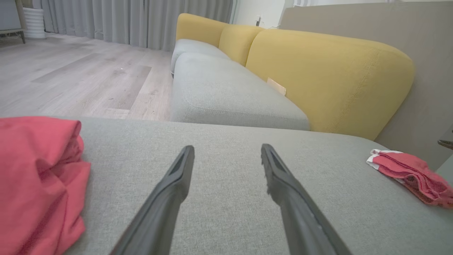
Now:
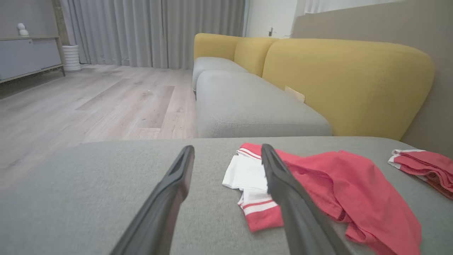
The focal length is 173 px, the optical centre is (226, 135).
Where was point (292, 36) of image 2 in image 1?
[279, 27]
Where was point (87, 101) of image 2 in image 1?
[47, 73]
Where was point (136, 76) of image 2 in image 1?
[109, 52]
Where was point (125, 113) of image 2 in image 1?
[90, 90]
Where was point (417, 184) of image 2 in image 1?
[395, 186]
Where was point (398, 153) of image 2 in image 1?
[377, 153]
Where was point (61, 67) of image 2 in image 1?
[21, 32]
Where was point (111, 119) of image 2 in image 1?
[72, 95]
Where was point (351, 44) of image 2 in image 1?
[338, 39]
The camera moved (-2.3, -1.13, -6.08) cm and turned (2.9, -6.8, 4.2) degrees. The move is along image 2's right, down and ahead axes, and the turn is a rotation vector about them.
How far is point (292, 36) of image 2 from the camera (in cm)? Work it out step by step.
Match in image 1: (279, 27)
Lens distortion: small
With the camera's turn undone = (279, 27) rotated by (-2.9, 6.8, -4.2) degrees = (292, 30)
Shift in y = 30 - 36 = -6 px, too small to triangulate
Depth by eye ≈ 172.8 cm
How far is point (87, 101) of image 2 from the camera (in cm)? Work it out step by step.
Match in image 1: (47, 73)
Lens distortion: too large to triangulate
Depth by eye ≈ 156.7 cm
